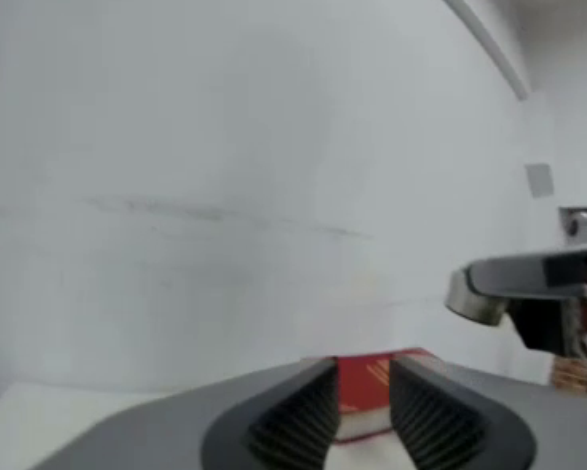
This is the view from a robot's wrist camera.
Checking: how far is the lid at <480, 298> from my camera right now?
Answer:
about 13.0 centimetres
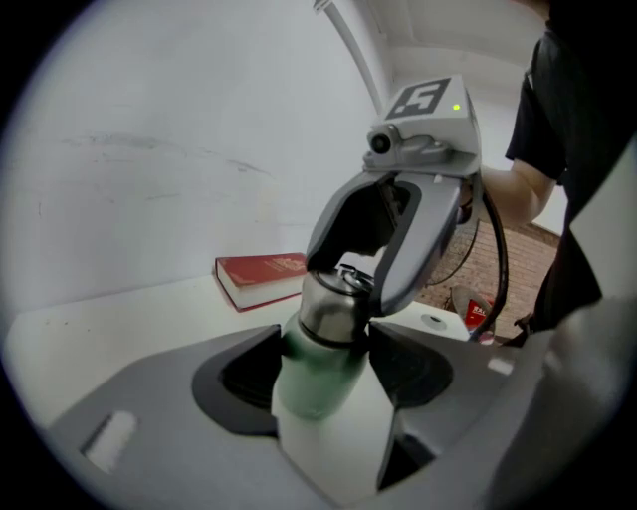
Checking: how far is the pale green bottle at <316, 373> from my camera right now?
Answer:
about 9.3 centimetres
